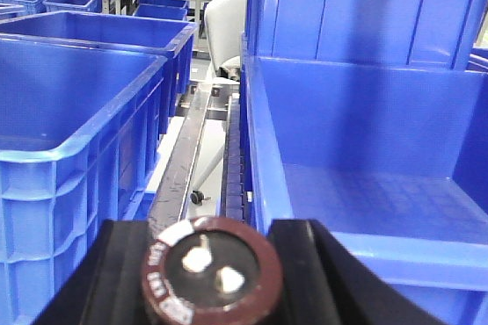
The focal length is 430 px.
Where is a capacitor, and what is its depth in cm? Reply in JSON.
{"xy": [212, 277], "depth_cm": 8.6}
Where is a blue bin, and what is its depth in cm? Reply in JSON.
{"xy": [40, 139], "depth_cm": 69.3}
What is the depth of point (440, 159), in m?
0.64
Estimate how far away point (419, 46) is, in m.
0.62
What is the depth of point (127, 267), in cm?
8.9
